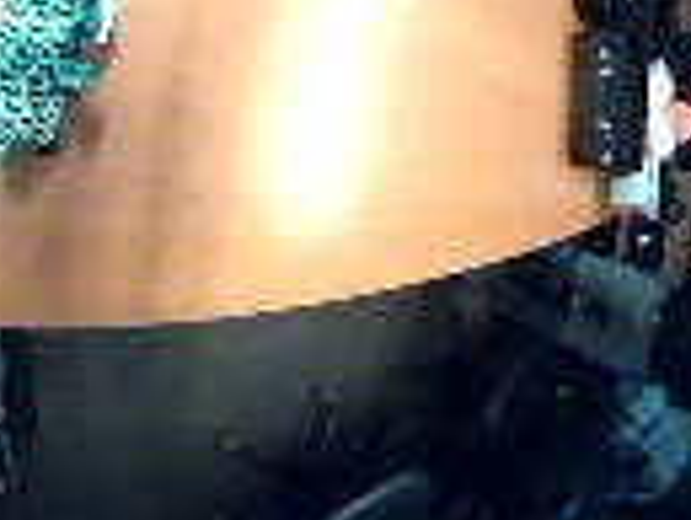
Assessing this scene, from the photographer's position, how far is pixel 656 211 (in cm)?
98.4

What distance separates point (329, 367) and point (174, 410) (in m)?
0.62

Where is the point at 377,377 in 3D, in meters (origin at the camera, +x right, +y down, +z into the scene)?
(0.143, 0.541, 1.857)

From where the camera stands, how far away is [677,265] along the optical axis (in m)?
2.45

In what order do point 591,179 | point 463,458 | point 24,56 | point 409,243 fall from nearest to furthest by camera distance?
point 24,56 → point 409,243 → point 591,179 → point 463,458

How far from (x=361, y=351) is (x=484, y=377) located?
945 millimetres

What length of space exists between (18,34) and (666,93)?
1408 mm

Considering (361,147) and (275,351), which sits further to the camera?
(275,351)

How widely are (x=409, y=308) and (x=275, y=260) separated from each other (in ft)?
4.94

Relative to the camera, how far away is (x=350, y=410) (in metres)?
1.79

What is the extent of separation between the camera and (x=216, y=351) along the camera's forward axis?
132.2cm

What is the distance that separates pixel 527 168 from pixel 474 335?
1.70m

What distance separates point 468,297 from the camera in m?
2.16

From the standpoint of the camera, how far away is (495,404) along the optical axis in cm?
153.9

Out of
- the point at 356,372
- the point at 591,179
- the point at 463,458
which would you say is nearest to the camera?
the point at 591,179

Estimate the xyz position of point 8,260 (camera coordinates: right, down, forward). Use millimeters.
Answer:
(-272, 19, 270)

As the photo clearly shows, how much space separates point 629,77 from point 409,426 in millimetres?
1891

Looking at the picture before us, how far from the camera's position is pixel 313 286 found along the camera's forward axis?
0.47 m

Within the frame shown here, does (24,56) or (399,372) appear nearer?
(24,56)

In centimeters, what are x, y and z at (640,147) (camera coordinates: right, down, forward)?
(82.9, -26.2, 92.8)

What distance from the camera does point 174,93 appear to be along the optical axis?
31.3 cm

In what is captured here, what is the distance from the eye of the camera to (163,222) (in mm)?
344

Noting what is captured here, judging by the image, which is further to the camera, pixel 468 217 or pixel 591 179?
pixel 591 179
